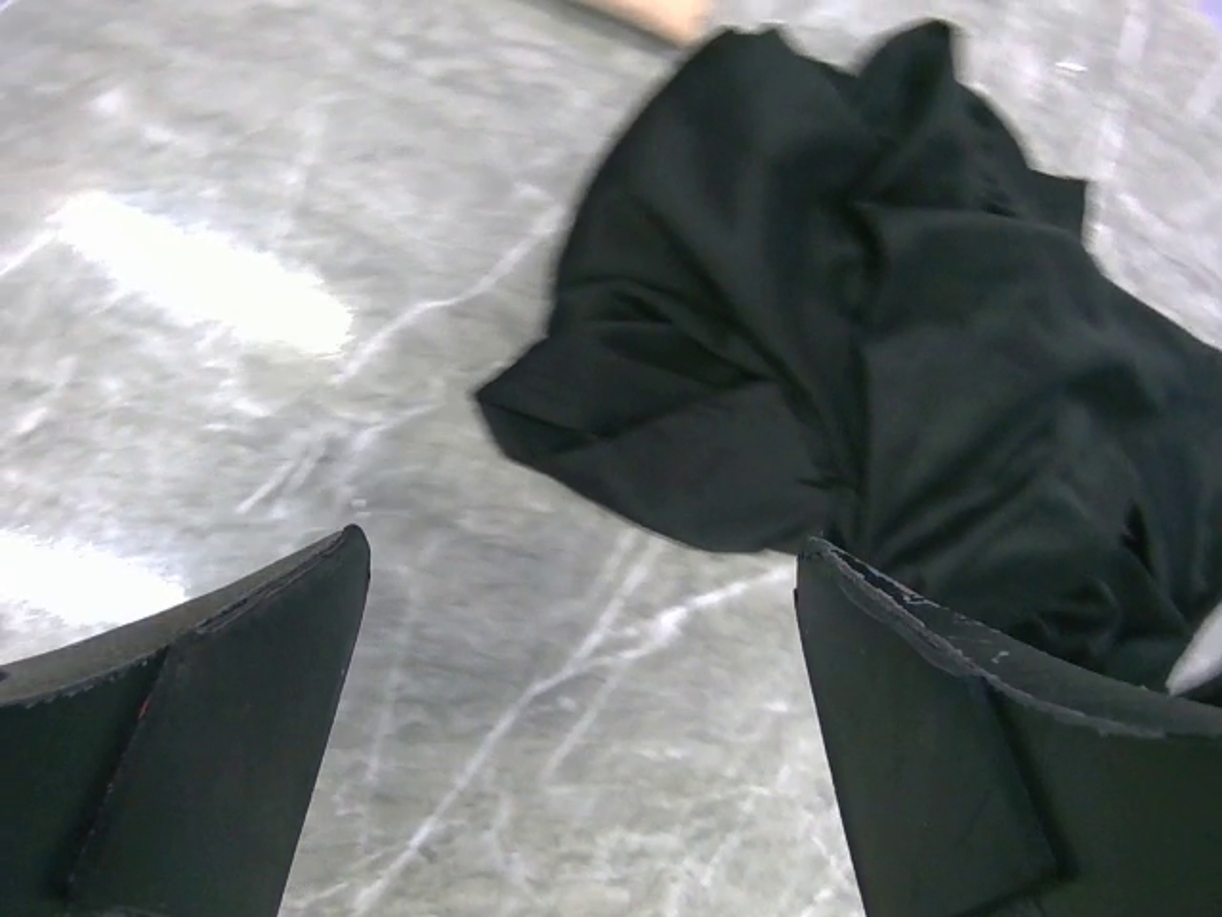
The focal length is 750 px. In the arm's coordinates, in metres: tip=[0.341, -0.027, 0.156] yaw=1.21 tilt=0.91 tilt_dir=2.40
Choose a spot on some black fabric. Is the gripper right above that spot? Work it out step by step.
Black fabric: at (837, 323)
Spot straight below the gripper: (428, 488)
Offset right in the image ≈ 0.169 m
Offset up in the image ≈ 0.069 m
Image right, in the arm's axes = (cos(yaw), sin(yaw)) = (cos(1.21), sin(1.21)) = (0.353, 0.936)
Image up, in the arm's axes = (-sin(yaw), cos(yaw)) = (-0.936, 0.353)
Move = offset right × image right + offset up × image up = 0.169 × (0.353, 0.936) + 0.069 × (-0.936, 0.353) = (-0.005, 0.183) m
New position = tip + move = (0.341, -0.027) + (-0.005, 0.183) = (0.336, 0.156) m
Distance to move = √((-0.005)² + 0.183²) = 0.183 m
Lined up (within 0.02 m)? 0.183 ≥ 0.02, so no
